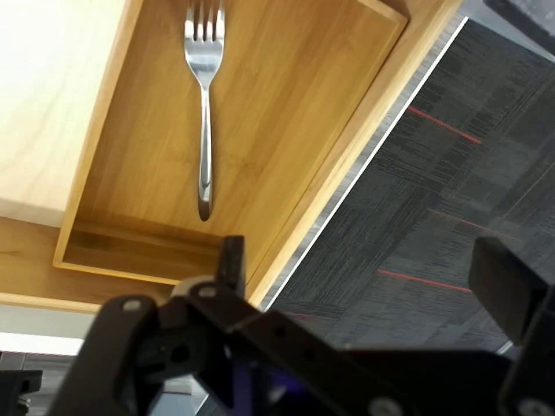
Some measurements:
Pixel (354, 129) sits 29.4 centimeters from the camera.
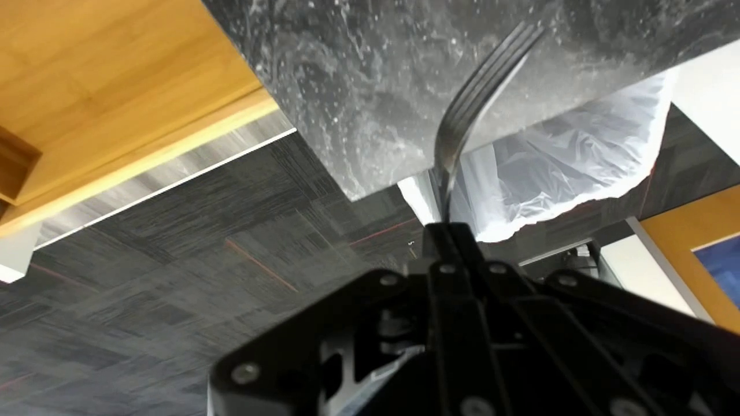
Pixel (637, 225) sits 245.6 centimeters from the camera.
